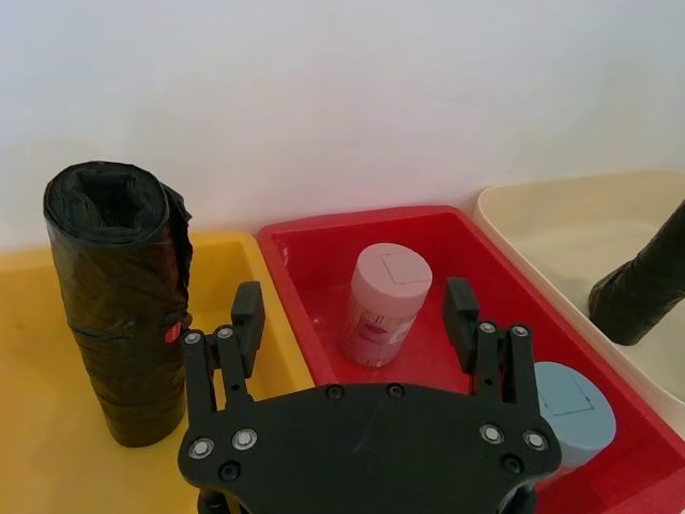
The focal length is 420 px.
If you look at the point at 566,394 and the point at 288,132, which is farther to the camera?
the point at 288,132

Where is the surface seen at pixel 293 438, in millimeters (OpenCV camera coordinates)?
(-12, 44, 102)

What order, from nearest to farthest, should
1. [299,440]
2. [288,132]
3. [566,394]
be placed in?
[299,440] < [566,394] < [288,132]

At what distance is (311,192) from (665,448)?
0.268 meters

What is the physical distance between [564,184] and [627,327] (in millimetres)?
166

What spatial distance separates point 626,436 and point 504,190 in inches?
9.48

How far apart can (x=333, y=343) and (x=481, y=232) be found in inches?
6.32

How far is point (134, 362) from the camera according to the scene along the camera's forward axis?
0.180 meters

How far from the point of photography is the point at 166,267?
15.8 centimetres

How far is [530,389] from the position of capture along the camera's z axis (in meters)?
0.130

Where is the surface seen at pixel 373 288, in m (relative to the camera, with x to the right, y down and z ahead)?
(0.020, 0.019, 0.268)

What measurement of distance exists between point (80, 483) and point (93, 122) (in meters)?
0.189

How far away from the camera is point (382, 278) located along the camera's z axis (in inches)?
10.75

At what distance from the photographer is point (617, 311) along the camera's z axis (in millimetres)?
392

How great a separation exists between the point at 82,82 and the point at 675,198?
69.1 cm

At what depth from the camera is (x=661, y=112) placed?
0.467 metres

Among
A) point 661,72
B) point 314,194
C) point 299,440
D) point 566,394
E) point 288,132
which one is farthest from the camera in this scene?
point 661,72

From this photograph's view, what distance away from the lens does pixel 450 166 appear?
1.180ft

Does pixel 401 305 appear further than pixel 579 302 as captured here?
No

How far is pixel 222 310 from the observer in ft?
1.054

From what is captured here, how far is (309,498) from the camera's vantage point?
0.088 m

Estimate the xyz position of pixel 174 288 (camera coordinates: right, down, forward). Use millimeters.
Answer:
(-67, 12, 170)
